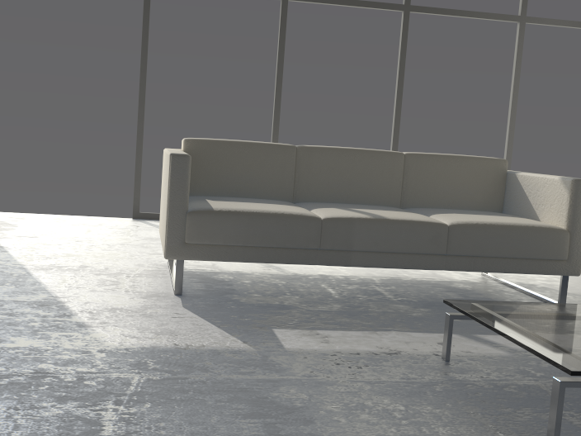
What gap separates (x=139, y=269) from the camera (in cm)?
353

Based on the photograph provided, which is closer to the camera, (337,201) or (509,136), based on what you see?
(337,201)

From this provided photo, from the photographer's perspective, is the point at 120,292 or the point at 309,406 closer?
the point at 309,406

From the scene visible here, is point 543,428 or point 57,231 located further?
point 57,231

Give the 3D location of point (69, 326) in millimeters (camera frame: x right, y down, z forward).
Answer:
(-749, 369, 2448)

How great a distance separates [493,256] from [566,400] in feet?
3.97

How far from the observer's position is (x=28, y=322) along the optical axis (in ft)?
8.06

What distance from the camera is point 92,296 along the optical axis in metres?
2.91

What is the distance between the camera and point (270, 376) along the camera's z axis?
2.12m

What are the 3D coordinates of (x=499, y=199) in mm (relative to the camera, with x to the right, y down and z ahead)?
(1096, -98, 3923)

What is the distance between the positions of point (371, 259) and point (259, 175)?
0.78 meters

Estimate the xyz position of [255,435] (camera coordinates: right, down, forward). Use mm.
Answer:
(-81, 500, 1690)

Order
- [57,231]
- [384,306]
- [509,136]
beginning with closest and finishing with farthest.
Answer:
[384,306] < [57,231] < [509,136]

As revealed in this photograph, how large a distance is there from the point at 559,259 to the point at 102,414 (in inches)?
92.2

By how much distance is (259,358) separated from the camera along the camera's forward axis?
227cm

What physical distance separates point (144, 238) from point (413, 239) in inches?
78.2

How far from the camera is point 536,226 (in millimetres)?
3330

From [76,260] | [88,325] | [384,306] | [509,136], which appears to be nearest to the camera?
[88,325]

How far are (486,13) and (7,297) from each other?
446 centimetres

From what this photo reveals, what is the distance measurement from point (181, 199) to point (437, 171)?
1.48 meters

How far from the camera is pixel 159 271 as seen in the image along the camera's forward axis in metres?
3.53

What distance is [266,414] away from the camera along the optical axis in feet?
5.97

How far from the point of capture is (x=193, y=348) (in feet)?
7.63
